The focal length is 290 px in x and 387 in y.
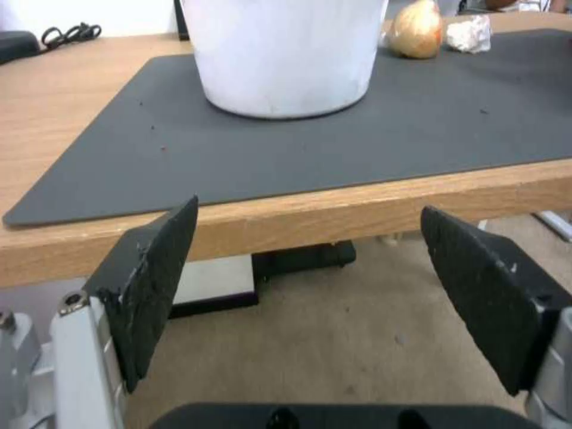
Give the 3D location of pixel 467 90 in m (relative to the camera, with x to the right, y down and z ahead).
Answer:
(0.200, -0.104, 0.320)

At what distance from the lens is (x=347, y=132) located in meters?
0.25

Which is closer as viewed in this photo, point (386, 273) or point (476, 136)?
point (476, 136)

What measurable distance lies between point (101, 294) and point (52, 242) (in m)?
0.13

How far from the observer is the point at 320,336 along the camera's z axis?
3.333 ft

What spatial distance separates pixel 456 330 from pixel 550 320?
3.658 feet

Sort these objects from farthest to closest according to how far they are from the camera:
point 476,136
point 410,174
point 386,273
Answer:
point 386,273 → point 476,136 → point 410,174

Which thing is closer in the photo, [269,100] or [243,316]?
[269,100]

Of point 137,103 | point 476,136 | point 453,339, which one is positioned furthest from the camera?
point 453,339

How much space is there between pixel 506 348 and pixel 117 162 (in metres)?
0.25

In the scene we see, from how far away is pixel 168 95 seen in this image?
337mm

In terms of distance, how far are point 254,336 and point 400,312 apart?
0.53 m

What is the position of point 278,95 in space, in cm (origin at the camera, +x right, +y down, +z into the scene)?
(-0.7, -7.8, 25.3)

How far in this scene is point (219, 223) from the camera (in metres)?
0.18

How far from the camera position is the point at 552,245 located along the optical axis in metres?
1.35

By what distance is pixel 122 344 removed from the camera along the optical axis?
77mm

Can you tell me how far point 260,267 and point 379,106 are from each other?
1.02 m

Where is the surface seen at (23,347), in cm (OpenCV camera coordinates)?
(-6.6, 2.5, 7.3)

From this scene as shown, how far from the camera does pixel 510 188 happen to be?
0.644 ft

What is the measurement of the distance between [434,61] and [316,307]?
2.696ft

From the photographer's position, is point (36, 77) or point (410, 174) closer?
point (410, 174)

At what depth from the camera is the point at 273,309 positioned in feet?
3.64

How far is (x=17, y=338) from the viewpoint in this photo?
0.239 feet
